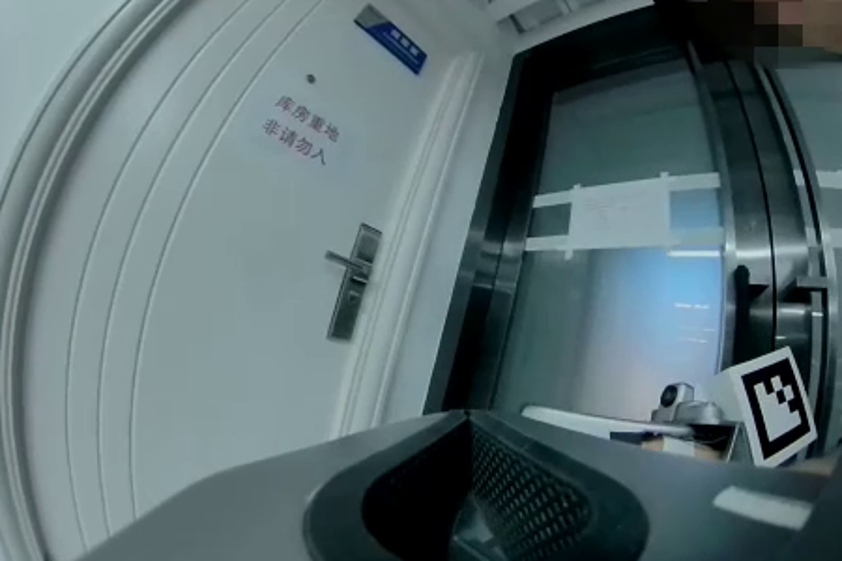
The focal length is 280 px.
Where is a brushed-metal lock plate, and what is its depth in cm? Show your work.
Pixel: (358, 268)
Edges: (327, 337), (359, 225)
Size in the image = √((359 − 327)² + (337 − 225)²) = 116 px
Actual size ≈ 32.6 cm
Depth = focal length × actual size ÷ size in the image = 280 × 32.6 ÷ 116 = 78.7 cm
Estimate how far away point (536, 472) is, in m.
0.071
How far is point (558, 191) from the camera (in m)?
1.042
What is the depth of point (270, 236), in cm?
59.6
